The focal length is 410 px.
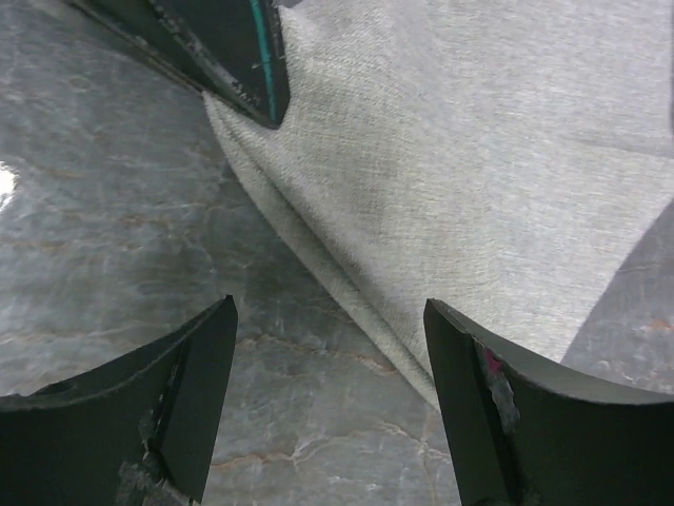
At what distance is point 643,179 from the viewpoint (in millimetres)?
267

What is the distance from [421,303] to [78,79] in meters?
0.168

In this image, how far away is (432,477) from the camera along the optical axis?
0.698 feet

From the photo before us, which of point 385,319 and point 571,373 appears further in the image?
point 385,319

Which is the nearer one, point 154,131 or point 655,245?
point 154,131

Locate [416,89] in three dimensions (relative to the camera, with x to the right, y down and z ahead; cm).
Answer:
(3.9, -7.9, 19.7)

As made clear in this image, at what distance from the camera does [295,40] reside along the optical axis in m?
0.164

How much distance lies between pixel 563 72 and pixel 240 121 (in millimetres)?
206

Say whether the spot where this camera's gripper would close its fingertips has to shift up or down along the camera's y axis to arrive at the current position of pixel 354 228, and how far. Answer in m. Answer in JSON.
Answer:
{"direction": "up", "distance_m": 0.032}

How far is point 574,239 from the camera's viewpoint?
252 millimetres

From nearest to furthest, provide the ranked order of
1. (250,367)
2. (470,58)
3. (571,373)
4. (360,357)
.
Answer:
1. (571,373)
2. (250,367)
3. (360,357)
4. (470,58)

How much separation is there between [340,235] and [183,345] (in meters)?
0.096

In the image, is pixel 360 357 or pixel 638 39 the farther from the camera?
pixel 638 39

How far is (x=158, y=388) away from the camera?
0.084 m

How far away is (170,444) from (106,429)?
28mm

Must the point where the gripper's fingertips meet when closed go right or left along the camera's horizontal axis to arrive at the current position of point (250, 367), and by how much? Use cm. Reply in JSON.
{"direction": "left", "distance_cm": 3.3}

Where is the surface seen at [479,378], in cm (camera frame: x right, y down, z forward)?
(3.4, 2.9, 9.5)

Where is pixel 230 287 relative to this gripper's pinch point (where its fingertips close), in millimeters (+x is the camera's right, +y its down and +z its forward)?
(-40, -8, 15)

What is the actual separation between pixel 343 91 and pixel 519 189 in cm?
12.0

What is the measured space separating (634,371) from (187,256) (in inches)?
12.26

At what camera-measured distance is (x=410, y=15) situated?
195mm

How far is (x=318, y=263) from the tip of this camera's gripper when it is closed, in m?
0.036

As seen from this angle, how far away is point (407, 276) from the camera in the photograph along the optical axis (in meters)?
0.199

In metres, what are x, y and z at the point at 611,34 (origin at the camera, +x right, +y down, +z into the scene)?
(0.179, -0.142, 0.264)

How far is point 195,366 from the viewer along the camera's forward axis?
0.348ft

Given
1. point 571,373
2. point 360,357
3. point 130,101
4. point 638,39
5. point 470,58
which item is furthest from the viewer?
point 638,39

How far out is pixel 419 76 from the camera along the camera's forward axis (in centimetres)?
19.8
